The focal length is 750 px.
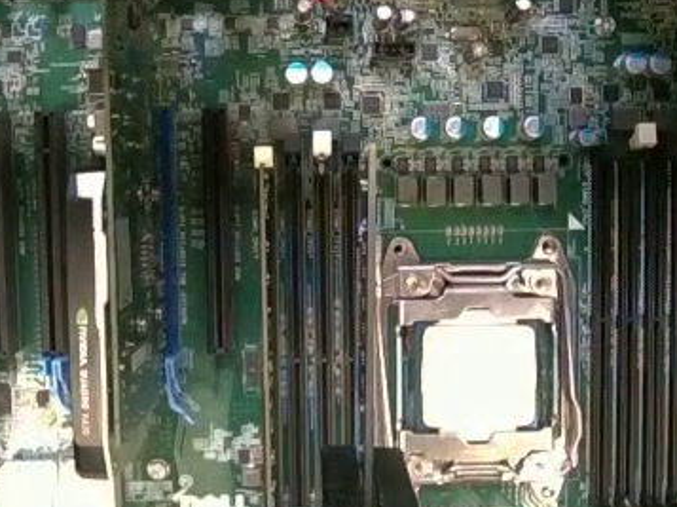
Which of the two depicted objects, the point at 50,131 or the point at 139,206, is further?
the point at 50,131

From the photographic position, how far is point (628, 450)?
28.8 centimetres

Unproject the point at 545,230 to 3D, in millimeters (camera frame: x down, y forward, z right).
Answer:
(-9, 284, 78)

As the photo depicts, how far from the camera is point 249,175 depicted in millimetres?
277

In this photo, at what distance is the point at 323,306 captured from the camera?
0.917 ft

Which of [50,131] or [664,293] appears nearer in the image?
[50,131]

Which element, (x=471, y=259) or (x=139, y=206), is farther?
(x=471, y=259)

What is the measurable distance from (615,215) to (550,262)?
3.1 centimetres

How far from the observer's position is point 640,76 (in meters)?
0.28

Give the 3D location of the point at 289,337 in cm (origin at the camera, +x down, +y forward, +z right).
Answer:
(3.1, 28.0, -1.9)

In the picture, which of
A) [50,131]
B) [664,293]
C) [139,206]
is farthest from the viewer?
[664,293]

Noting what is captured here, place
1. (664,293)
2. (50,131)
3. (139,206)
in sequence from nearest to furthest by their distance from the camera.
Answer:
(139,206) < (50,131) < (664,293)

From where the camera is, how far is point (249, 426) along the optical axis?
28.4cm

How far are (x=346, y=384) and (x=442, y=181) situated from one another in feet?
0.27

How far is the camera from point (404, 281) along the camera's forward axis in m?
0.28

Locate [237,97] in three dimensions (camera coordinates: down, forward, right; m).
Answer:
(-0.058, 0.276, -0.037)

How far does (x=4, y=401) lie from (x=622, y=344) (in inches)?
9.25

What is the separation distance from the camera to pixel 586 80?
0.925ft

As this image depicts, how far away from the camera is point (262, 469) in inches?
11.18

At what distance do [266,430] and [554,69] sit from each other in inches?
6.80

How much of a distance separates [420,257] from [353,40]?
84mm

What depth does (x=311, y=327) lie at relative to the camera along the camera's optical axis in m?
0.28

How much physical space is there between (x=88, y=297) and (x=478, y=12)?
0.571 ft
